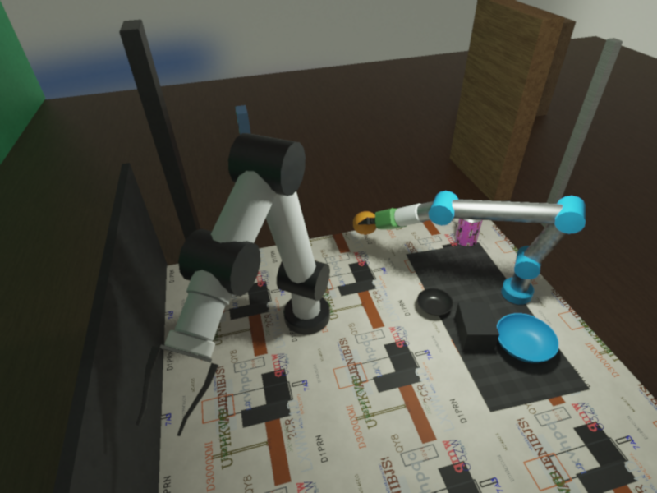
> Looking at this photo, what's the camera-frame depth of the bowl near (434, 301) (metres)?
1.26
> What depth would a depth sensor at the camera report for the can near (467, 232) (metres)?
1.40
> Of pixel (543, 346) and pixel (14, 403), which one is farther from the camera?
pixel (14, 403)
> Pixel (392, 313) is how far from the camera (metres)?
1.23
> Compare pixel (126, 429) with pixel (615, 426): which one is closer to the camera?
pixel (126, 429)
